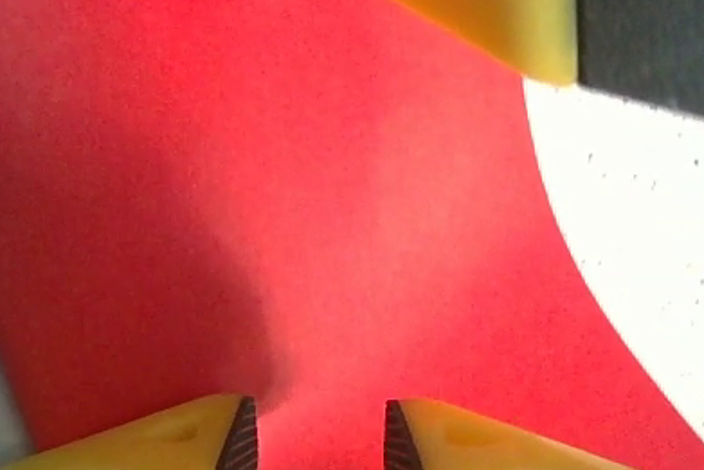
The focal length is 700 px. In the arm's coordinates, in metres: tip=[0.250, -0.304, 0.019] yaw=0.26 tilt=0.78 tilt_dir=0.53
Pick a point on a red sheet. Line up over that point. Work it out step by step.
Red sheet: pixel (209, 170)
Going straight down, the gripper lands at: (288, 409)
Error right in the picture ≈ -0.011 m
Error up in the picture ≈ 0.037 m
Picture right, in the arm's axes = (cos(yaw), sin(yaw)) = (cos(0.26), sin(0.26)) = (0.966, 0.257)
Picture up, in the arm's axes = (-sin(yaw), cos(yaw)) = (-0.257, 0.966)
Move = error right × picture right + error up × picture up = -0.011 × (0.966, 0.257) + 0.037 × (-0.257, 0.966) = (-0.020, 0.033) m
Target = tip + move = (0.250, -0.304) + (-0.020, 0.033) = (0.230, -0.271) m
Length of the move = √((-0.020)² + 0.033²) = 0.039 m
Already lined up (within 0.02 m)? 0.039 ≥ 0.02, so no
